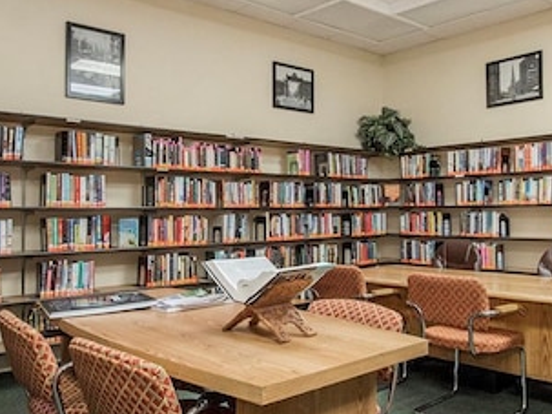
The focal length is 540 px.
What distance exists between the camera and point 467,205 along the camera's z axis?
5807 mm

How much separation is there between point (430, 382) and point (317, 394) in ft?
7.79

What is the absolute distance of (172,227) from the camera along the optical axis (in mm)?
4698

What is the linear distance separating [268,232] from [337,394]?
3.56 meters

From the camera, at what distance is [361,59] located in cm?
682

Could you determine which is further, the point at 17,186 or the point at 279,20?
the point at 279,20

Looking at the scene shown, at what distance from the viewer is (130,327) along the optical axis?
226 centimetres

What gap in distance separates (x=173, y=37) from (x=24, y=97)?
1.50 m

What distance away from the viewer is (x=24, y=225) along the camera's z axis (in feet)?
13.3

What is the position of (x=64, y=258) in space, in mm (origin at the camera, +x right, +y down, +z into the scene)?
(-1634, 396, 4218)

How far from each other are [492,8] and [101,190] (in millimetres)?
4125

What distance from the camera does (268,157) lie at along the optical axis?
5.78 m

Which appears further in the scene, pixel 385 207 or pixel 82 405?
pixel 385 207

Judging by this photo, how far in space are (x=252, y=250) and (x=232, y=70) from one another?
6.03 feet

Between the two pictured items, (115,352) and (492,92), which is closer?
(115,352)

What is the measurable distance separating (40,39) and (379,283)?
3235 mm

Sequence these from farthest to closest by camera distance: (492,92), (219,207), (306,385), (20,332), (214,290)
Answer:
(492,92), (219,207), (214,290), (20,332), (306,385)

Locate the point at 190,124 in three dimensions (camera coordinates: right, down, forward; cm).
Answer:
(-81, -78, 518)

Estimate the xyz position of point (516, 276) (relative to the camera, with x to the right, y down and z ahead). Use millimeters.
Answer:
(1769, 510, 3979)

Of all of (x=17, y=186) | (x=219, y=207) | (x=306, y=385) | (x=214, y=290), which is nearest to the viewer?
(x=306, y=385)

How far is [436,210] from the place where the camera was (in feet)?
20.1

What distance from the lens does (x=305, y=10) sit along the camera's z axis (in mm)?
5421

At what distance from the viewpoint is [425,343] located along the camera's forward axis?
1.95 meters
